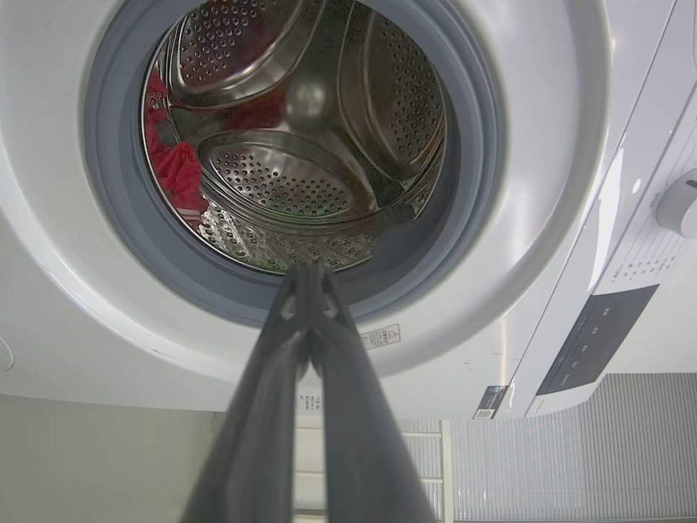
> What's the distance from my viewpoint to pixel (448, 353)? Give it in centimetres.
About 39.5 cm
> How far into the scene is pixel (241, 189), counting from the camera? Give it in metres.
About 0.707 m
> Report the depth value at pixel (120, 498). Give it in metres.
About 0.844 m
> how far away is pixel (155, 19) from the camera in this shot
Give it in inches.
About 9.1 in
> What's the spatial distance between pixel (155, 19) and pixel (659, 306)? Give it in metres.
About 0.541 m
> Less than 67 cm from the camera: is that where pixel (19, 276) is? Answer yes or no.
Yes
